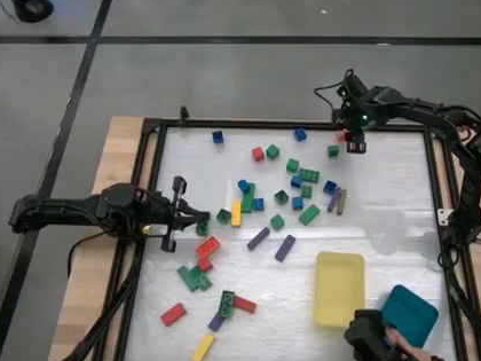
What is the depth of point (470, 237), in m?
0.954
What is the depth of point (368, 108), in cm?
88.8
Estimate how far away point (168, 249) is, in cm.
83.5
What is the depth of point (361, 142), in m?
1.036
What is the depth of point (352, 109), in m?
1.013
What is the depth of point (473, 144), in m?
0.733
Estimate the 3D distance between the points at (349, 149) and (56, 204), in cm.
76.1
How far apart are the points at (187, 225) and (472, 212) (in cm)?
69.6
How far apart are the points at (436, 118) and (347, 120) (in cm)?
28.5
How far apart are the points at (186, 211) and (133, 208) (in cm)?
11.7
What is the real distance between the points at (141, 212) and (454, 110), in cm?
72.9
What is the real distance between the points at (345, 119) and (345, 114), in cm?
1.6
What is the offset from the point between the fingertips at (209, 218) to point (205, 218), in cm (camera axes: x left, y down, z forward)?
0.7, -0.1, -0.7
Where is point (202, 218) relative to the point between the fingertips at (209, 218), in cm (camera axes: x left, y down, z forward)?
1.5, -0.1, -0.8
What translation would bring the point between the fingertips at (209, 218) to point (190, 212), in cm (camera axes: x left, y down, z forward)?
4.2, -1.5, -1.0
